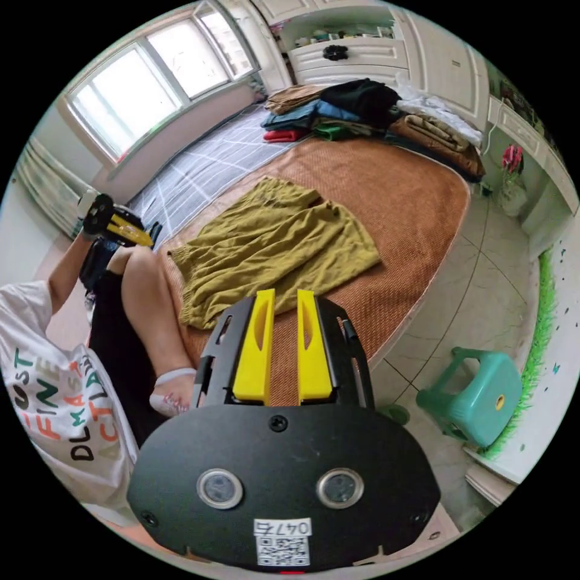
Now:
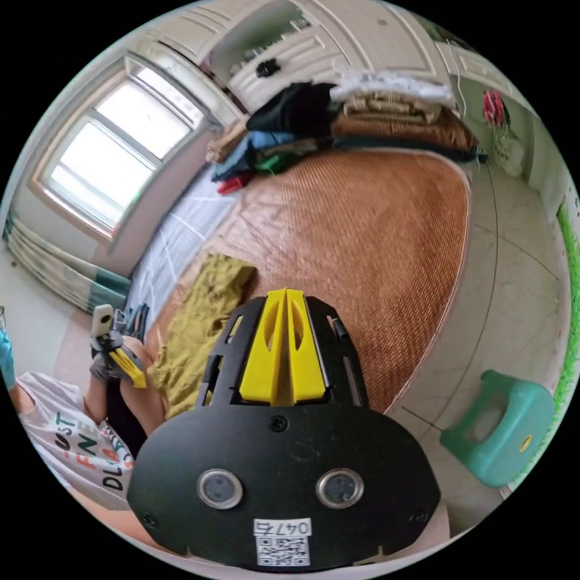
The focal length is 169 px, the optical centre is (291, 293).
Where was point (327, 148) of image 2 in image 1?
[378, 137]
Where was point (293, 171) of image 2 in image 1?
[349, 143]
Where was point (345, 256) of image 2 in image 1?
[395, 203]
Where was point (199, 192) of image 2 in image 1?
[229, 137]
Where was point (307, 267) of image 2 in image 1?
[368, 202]
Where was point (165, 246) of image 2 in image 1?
[184, 176]
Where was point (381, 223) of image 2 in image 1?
[416, 194]
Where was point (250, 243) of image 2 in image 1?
[308, 181]
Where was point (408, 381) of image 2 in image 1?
[435, 275]
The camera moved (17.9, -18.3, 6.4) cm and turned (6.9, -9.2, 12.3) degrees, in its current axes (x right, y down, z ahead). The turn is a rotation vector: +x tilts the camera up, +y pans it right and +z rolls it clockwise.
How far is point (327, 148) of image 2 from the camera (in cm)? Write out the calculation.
In image 1: (378, 137)
Lens distortion: too large to triangulate
Estimated depth ≈ 44.5 cm
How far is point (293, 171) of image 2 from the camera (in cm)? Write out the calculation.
In image 1: (349, 143)
Lens distortion: too large to triangulate
Estimated depth ≈ 47.4 cm
